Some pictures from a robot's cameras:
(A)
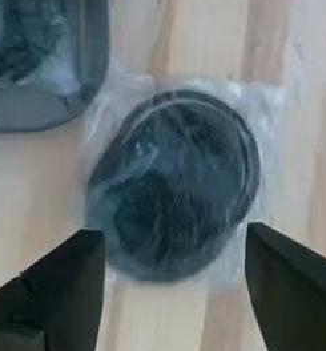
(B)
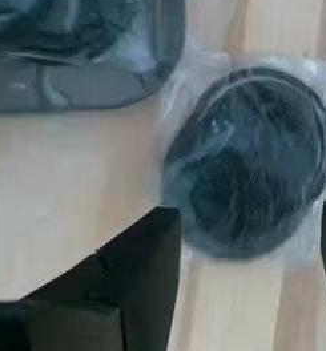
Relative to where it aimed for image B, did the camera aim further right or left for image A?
Right.
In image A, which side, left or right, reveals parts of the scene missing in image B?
Right.
